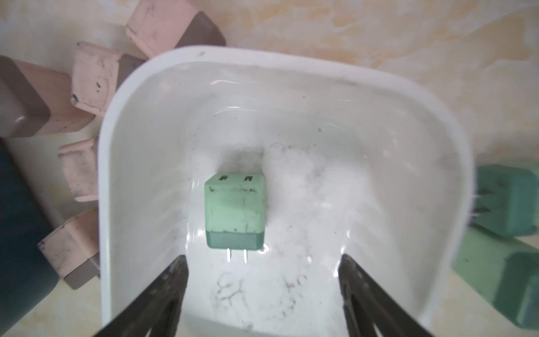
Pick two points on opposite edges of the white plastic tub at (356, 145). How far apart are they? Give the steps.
Actual size ≈ 16.2 cm
Edges: (99, 188), (472, 197)
Size in pixels = √((472 − 99)² + (197 − 188)²) = 373 px
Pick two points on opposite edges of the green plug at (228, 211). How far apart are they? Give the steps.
Actual size ≈ 3.9 cm
Edges: (205, 211), (265, 211)
Size in pixels = 265 − 205 = 60 px
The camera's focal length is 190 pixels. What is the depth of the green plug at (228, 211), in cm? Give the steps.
Distance = focal length × actual size / size in pixels = 190 × 3.9 / 60 = 12.3 cm
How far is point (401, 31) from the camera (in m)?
0.126
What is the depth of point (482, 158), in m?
0.139
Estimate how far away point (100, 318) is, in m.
0.182
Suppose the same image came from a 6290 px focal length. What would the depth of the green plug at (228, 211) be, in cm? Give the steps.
Distance = focal length × actual size / size in pixels = 6290 × 3.9 / 60 = 408.9 cm
